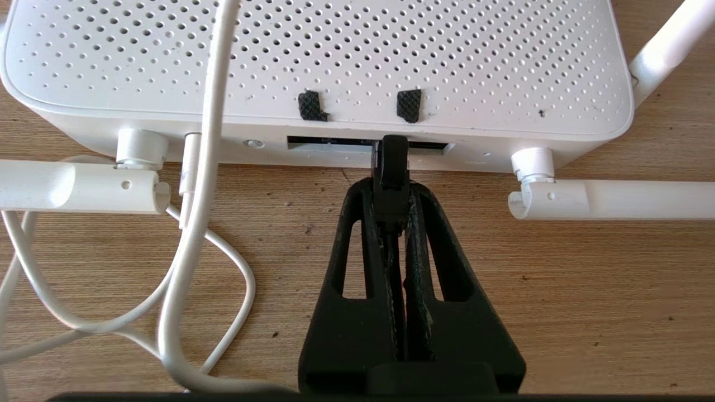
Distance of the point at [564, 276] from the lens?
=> 6.0 in
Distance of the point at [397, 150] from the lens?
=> 4.7 in
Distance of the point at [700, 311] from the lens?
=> 6.0 in
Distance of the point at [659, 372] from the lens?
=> 5.7 in
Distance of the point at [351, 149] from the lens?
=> 5.4 in
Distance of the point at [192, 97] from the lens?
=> 4.5 in
